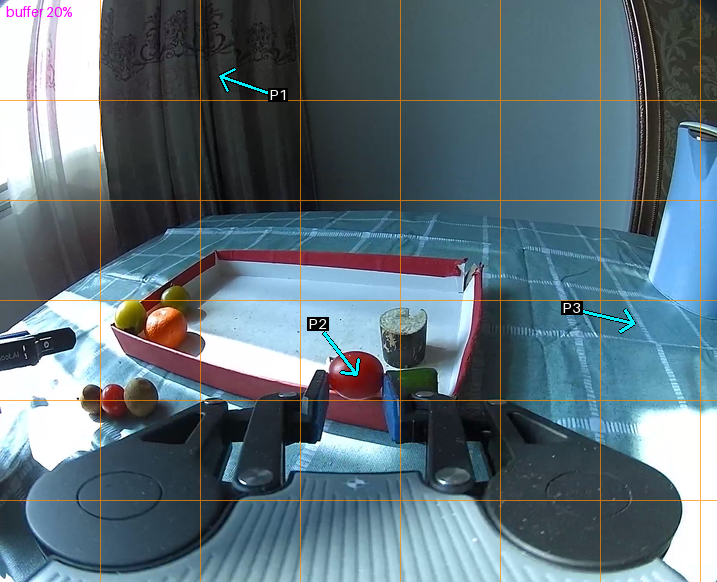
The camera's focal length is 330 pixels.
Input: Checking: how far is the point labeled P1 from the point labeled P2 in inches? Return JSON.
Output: {"result_in": 44.2}
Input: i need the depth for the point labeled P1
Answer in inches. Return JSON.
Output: {"result_in": 33.4}
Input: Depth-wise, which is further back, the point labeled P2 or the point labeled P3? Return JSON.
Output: {"result": "point labeled P3"}
